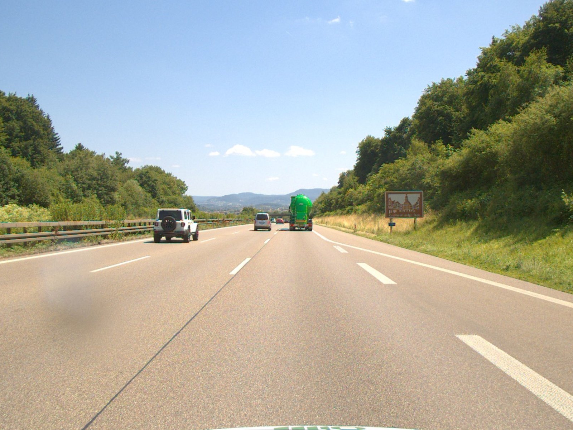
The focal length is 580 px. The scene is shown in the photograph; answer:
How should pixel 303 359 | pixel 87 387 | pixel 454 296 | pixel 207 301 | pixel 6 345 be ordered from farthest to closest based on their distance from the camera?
pixel 454 296 → pixel 207 301 → pixel 6 345 → pixel 303 359 → pixel 87 387

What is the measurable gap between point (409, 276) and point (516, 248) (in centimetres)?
1014

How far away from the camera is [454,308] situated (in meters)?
9.77

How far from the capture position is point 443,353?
259 inches

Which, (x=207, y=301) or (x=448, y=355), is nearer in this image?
(x=448, y=355)

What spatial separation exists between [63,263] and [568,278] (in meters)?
14.3

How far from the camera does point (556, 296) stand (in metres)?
11.3

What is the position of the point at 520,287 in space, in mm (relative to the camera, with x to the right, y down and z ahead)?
(5131, 1529, 12687)

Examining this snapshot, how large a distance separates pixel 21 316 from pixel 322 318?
15.0 ft

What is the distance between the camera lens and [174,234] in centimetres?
2979

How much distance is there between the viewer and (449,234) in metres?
36.1

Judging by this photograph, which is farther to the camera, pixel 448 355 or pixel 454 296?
pixel 454 296

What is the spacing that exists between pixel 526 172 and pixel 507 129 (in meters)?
3.96

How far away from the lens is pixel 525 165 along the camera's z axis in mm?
34894

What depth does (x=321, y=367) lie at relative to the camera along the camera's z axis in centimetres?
595

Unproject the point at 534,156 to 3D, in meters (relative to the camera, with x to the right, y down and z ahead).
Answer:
(14.78, -3.34, 34.39)

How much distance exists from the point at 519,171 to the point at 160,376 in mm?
34526

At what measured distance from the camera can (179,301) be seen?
10.5m

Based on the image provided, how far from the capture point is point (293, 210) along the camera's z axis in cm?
6351

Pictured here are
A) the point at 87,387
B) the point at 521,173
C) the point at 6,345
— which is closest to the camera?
the point at 87,387

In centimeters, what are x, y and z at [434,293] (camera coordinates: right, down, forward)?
(302, 152, 1174)

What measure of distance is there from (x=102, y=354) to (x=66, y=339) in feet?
3.42

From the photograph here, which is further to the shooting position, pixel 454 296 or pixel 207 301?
pixel 454 296
